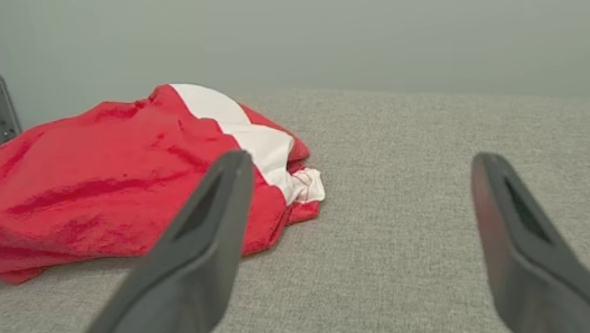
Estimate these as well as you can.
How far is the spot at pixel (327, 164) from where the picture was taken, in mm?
375 mm
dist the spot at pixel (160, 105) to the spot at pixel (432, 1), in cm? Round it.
45 cm
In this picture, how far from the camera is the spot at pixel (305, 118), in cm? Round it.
44 cm
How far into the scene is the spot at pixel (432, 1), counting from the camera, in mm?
719 mm
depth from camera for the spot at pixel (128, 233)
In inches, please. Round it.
12 in
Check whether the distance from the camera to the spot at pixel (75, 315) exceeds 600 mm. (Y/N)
N
